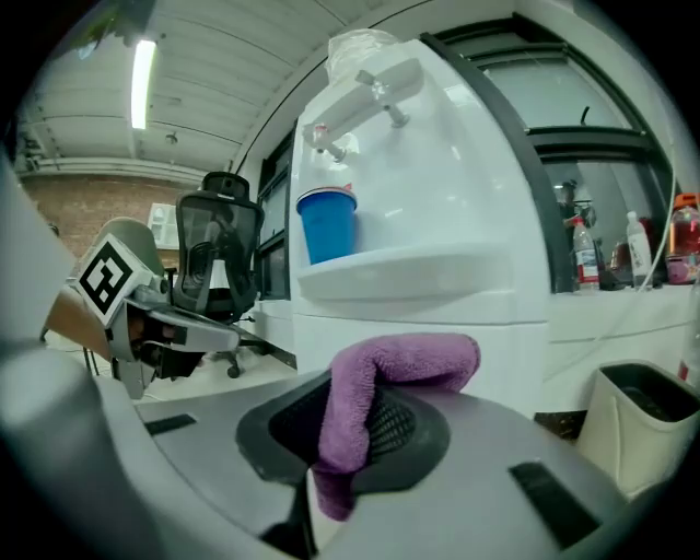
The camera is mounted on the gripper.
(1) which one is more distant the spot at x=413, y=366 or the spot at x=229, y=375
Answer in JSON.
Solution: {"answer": "spot at x=229, y=375"}
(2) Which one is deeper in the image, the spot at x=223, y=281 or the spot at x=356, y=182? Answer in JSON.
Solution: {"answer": "spot at x=223, y=281"}
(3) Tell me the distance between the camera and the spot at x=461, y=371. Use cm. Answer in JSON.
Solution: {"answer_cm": 7.1}
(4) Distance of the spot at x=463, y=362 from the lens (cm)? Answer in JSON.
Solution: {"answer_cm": 7.1}
